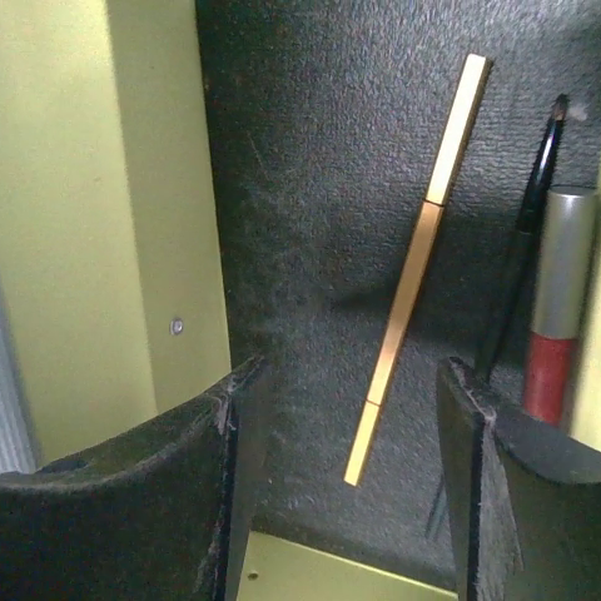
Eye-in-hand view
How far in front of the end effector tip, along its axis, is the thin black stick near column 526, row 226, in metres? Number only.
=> 0.04
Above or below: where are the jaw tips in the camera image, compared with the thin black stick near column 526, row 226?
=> below
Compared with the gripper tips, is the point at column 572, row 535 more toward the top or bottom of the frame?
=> bottom
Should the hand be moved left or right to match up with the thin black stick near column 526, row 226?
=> right
